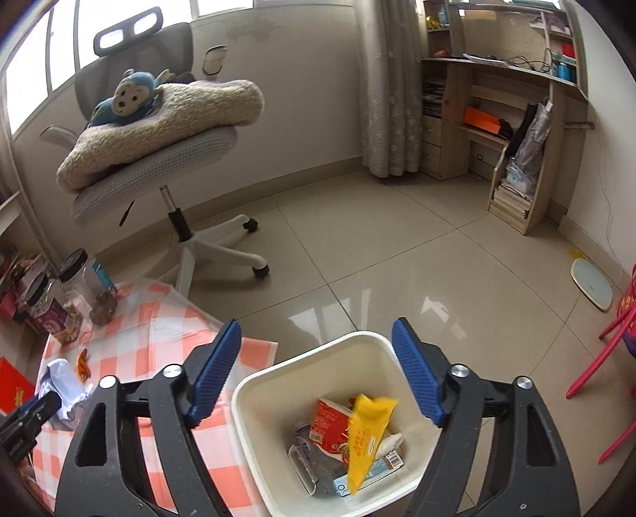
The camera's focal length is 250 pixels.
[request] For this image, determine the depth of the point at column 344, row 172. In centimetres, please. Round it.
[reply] ~139 centimetres
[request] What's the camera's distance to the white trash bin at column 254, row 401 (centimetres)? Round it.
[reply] ~29 centimetres
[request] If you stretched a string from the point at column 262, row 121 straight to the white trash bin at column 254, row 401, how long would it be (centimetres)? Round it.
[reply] ~120 centimetres
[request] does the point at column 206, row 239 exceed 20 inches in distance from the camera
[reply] yes
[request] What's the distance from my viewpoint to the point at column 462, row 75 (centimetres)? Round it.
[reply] ~86 centimetres
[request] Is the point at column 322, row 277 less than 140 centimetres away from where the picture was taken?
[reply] yes
